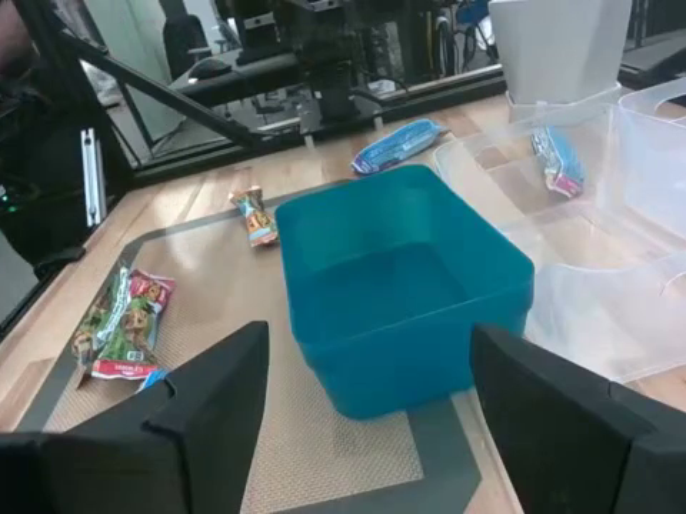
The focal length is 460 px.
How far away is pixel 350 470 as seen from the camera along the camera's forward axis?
0.768 feet

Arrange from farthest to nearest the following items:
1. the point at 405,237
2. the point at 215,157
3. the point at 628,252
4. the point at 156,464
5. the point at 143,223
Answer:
1. the point at 215,157
2. the point at 143,223
3. the point at 405,237
4. the point at 628,252
5. the point at 156,464

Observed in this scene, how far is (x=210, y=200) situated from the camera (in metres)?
0.616

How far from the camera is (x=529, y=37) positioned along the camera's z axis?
0.507 m

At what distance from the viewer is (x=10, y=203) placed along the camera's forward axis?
0.736 meters

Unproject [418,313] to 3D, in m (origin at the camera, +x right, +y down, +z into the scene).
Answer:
(0.052, 0.040, 0.330)

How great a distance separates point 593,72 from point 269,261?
408 mm

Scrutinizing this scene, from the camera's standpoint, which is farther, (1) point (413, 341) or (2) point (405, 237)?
(2) point (405, 237)

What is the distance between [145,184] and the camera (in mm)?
744

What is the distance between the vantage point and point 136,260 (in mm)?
515

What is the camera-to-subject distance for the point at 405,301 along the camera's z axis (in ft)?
1.125

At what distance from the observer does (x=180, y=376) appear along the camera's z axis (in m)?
0.074

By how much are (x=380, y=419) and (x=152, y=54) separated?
3.330 m

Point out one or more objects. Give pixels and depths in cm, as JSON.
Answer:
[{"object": "tray", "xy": [405, 286], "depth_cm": 35.7}]

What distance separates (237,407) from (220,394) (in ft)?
0.034

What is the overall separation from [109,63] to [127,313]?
47.6cm

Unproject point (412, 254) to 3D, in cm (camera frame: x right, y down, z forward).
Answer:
(5.7, -0.2, 39.0)
